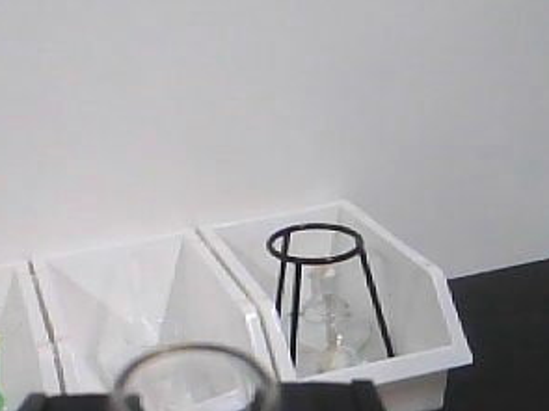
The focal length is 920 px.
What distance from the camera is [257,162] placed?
2.900 ft

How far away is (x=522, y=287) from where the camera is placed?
98.0 centimetres

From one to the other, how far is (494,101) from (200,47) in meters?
0.319

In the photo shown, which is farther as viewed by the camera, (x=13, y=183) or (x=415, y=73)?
(x=415, y=73)

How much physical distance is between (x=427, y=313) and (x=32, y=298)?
12.89 inches

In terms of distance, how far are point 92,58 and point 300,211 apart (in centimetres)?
25.7

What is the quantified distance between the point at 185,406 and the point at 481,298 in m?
0.888

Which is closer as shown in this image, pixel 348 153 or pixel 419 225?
pixel 348 153

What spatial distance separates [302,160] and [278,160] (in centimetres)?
2.5

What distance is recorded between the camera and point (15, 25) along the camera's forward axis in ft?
2.496

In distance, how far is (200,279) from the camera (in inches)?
32.24

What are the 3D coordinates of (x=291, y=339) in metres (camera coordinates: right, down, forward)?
(0.014, 0.112, 0.769)

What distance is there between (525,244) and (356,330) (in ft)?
0.970

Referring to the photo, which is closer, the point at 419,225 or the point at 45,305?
the point at 45,305

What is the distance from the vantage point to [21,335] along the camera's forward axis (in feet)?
2.363

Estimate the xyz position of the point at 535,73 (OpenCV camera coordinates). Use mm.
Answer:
(262, -134, 965)

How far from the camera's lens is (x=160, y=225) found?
2.848ft

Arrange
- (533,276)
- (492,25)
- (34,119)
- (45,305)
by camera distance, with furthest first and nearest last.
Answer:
(533,276) → (492,25) → (34,119) → (45,305)

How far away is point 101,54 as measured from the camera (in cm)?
79.6

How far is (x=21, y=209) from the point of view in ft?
2.664

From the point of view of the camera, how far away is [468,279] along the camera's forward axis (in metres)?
1.005

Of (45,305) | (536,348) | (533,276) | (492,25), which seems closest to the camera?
(45,305)

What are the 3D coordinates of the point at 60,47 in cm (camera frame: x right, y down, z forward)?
(-18.4, -13.6, 78.1)
